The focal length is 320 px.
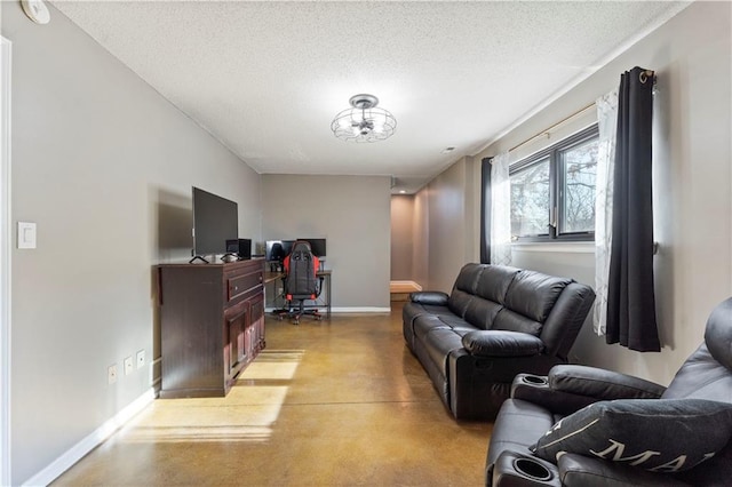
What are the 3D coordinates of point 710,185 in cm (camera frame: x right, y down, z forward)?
(171, -29, 160)

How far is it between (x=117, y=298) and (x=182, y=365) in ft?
2.52

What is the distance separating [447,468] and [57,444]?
6.77ft

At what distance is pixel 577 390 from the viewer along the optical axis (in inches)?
57.7

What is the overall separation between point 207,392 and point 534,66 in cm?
347

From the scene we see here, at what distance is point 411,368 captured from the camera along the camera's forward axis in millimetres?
3166

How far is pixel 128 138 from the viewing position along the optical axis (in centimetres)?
228

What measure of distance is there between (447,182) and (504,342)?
3.87 m

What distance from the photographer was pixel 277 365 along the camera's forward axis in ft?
10.7

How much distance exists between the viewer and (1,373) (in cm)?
141

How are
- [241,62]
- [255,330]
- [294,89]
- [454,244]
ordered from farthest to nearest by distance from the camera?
1. [454,244]
2. [255,330]
3. [294,89]
4. [241,62]

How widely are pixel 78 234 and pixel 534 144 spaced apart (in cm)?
368

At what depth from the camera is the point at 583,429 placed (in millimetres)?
904

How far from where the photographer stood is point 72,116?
5.93 feet

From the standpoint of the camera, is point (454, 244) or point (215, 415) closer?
point (215, 415)

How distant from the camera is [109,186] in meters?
2.08

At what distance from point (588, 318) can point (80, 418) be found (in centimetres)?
346

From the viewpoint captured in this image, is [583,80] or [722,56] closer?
[722,56]

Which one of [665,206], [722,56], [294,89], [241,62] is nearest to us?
[722,56]

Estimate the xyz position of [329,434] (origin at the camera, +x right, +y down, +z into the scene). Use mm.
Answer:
(-230, 1221, 2066)

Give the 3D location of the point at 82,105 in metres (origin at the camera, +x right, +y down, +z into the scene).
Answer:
(-1.65, -0.80, 1.89)

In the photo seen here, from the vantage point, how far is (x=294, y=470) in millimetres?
1737

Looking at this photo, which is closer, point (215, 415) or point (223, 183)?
point (215, 415)
